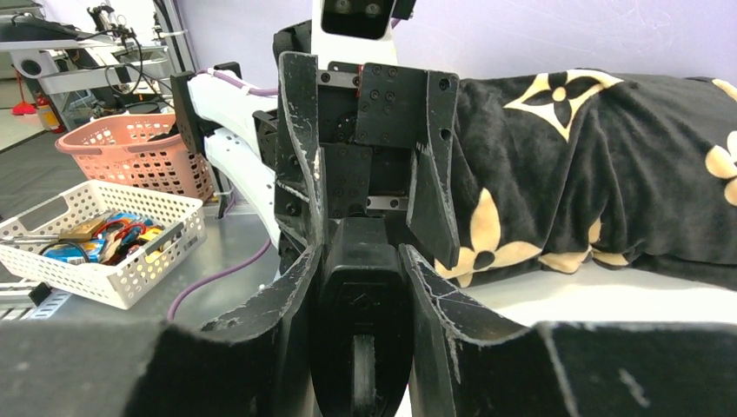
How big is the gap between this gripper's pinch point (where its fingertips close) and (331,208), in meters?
0.101

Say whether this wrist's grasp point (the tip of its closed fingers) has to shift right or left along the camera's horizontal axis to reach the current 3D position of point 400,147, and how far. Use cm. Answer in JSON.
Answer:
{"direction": "right", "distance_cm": 2.3}

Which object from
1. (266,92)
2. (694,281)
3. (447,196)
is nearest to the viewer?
(447,196)

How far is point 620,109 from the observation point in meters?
0.507

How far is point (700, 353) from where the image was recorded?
0.105 feet

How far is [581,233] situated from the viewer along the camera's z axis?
0.519m

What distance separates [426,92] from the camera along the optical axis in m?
0.232

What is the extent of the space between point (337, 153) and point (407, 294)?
0.515 feet

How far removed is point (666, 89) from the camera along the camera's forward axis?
0.518 metres

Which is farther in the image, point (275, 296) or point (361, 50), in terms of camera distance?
point (361, 50)

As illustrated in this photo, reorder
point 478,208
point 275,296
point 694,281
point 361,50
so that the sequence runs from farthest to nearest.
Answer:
point 694,281, point 478,208, point 361,50, point 275,296

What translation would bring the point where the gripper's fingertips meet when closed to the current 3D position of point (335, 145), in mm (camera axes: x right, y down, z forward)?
(-18, -57, 88)

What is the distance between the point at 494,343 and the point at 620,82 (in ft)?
2.003

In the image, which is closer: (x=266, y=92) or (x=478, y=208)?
(x=266, y=92)

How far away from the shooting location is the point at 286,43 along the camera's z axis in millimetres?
293

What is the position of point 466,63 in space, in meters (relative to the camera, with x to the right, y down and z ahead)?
(0.179, -0.262, 0.671)

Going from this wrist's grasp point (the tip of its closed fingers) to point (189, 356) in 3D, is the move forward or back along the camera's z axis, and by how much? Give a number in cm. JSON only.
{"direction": "back", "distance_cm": 11.5}

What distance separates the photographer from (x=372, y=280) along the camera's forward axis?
10.1 centimetres

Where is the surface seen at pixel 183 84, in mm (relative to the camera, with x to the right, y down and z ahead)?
(-242, -166, 495)

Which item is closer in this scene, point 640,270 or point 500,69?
point 640,270

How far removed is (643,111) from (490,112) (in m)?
0.196

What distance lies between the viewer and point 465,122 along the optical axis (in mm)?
536

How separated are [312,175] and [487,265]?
38.1cm

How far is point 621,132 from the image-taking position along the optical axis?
0.499 metres

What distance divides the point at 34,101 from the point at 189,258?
516.5 cm

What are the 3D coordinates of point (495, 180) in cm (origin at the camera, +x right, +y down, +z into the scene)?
(17.1, -3.9, 49.5)

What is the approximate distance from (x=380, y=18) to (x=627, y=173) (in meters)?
0.431
